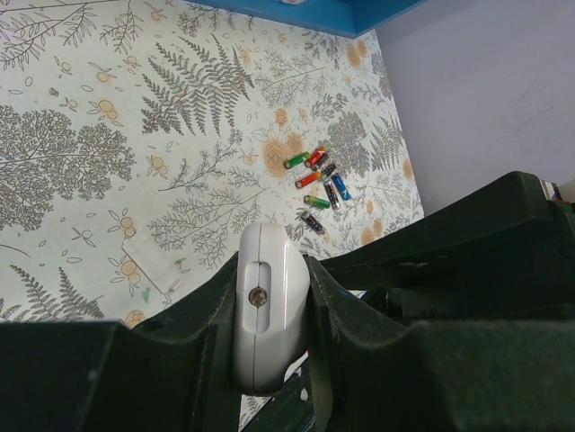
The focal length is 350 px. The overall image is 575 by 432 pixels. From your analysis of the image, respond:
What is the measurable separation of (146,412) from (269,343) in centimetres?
4.9

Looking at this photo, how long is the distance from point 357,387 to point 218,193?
0.31 meters

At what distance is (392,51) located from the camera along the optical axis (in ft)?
2.26

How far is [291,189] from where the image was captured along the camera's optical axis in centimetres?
43.6

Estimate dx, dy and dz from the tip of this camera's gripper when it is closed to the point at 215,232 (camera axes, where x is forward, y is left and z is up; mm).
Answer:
(199, 63, 5)

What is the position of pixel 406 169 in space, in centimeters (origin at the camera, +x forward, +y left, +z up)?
(68.1, -24.4, 9.6)

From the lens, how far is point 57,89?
259mm

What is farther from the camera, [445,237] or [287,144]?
[287,144]

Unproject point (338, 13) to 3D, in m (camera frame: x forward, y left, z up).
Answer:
(0.534, -0.088, 0.313)

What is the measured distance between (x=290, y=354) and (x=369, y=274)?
9.0 centimetres

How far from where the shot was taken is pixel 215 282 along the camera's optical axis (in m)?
0.11

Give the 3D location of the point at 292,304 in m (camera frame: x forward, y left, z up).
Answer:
(0.095, -0.003, -0.023)

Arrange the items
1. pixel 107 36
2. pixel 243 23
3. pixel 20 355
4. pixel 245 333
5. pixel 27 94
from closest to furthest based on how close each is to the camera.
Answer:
pixel 20 355 → pixel 245 333 → pixel 27 94 → pixel 107 36 → pixel 243 23

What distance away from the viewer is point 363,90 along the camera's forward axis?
0.59 m

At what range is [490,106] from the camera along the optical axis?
623 millimetres

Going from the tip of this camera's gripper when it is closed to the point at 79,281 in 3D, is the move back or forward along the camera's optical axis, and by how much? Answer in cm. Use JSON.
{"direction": "forward", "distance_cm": 10.8}

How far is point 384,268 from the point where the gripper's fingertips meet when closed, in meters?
0.05

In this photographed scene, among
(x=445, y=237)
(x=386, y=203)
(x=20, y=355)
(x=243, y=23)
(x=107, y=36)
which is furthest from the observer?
(x=386, y=203)

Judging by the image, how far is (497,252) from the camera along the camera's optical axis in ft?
0.49

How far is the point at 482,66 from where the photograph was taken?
60.8cm

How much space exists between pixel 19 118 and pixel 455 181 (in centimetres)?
71.5

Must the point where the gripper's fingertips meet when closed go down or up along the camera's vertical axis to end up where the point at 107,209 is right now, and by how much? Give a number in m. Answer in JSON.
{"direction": "up", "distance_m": 0.026}

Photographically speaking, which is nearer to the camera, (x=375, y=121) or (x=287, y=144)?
(x=287, y=144)

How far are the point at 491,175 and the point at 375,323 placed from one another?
711 millimetres

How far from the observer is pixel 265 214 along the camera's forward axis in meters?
0.40

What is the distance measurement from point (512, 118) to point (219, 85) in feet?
1.74

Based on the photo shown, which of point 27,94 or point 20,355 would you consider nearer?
point 20,355
